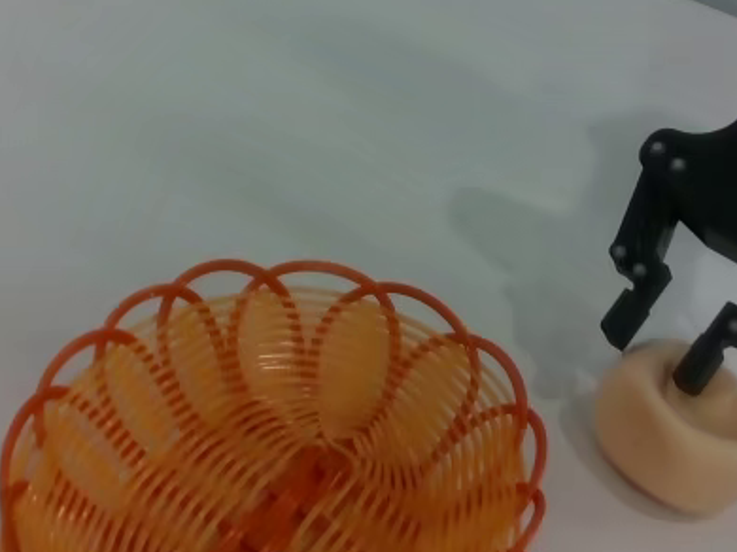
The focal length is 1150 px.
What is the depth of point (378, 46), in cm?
64.8
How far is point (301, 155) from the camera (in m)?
0.530
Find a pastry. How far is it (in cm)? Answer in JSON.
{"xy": [683, 430], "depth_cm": 39.1}
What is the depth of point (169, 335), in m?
0.350
